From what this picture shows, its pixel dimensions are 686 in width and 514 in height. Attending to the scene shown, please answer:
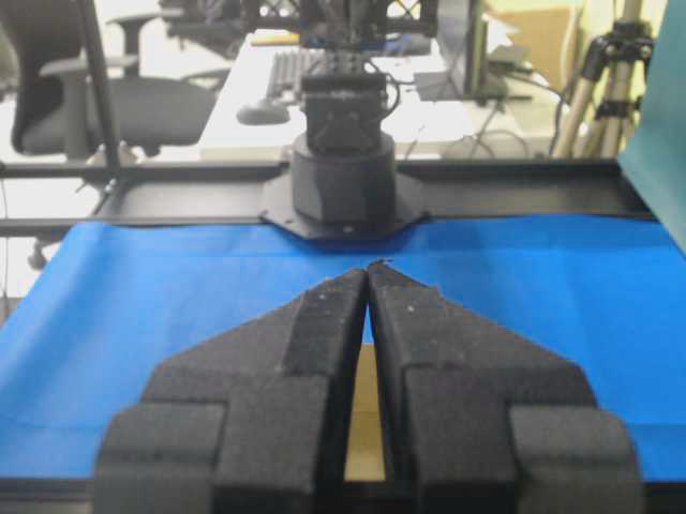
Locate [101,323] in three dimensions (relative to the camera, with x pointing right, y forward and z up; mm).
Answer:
(-213, 624, -51)

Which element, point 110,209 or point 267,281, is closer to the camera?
point 267,281

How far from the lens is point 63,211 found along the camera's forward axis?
33.46 inches

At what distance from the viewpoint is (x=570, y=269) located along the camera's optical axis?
2.247ft

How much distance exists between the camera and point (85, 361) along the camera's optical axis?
582 mm

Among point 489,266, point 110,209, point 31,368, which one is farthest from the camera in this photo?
point 110,209

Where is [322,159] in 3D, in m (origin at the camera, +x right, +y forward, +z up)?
(-0.017, 0.712, 0.110)

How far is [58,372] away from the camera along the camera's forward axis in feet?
1.873

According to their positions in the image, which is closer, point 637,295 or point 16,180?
point 637,295

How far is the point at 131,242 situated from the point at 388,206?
28.1 centimetres

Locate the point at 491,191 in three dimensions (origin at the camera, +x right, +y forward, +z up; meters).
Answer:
(0.190, 0.865, 0.094)

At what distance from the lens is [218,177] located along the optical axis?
904 millimetres

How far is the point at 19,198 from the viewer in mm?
881

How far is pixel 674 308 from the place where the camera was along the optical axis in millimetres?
623

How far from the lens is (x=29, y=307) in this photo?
0.642 m

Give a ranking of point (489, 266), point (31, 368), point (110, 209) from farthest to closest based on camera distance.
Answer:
point (110, 209)
point (489, 266)
point (31, 368)

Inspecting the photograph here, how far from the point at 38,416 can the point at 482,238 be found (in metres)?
0.461

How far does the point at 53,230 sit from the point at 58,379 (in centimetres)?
27.5

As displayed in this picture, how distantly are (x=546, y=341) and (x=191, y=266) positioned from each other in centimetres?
35.0

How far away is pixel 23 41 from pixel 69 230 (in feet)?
4.692

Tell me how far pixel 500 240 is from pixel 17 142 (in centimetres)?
165.9

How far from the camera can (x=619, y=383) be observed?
53.7 centimetres
